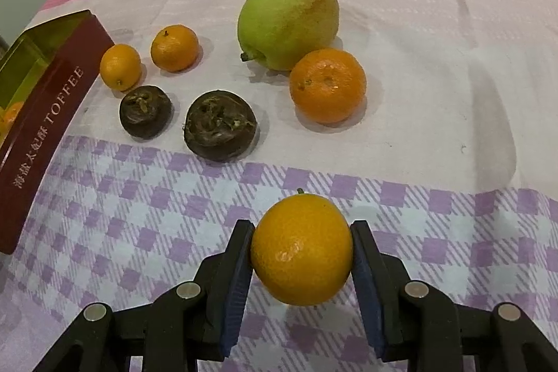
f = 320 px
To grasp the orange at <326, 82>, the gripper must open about 4.0 cm.
